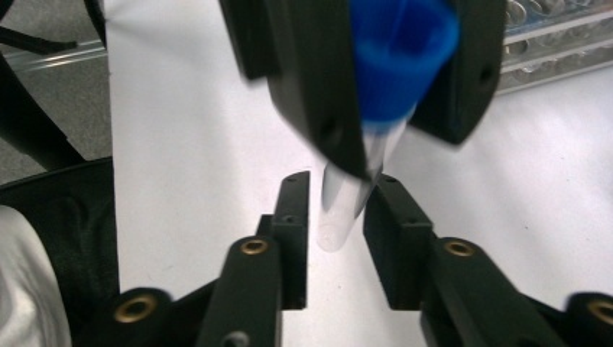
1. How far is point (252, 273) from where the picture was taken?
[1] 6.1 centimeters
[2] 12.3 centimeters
[1]
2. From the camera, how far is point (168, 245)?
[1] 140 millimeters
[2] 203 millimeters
[2]
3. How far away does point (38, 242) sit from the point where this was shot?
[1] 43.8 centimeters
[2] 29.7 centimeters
[2]
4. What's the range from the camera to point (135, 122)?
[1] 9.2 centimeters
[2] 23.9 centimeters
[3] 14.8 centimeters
[2]
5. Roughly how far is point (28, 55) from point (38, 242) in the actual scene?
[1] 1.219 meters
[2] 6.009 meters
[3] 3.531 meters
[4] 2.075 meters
[1]
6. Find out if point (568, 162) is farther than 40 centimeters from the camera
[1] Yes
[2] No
[2]
